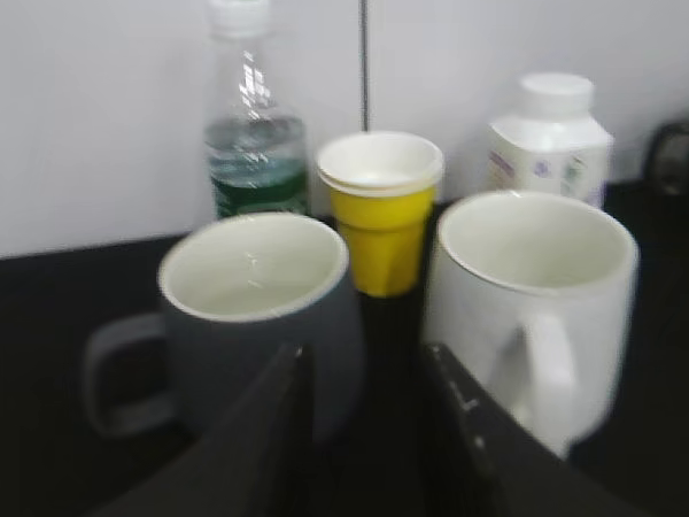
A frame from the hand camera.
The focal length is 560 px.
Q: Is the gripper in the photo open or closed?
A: The gripper is open, with a gap between its two dark fingers.
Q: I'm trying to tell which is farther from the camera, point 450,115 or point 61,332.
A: point 450,115
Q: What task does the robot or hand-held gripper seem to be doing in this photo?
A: It seems to be approaching some drinkware on a dark surface, perhaps to pick up a mug.
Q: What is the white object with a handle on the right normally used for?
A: Holding drinks
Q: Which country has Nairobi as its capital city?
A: Nairobi is the capital city of Kenya.
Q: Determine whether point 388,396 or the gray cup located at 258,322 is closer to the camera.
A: the gray cup located at 258,322
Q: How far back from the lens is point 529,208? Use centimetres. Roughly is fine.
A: 26 centimeters
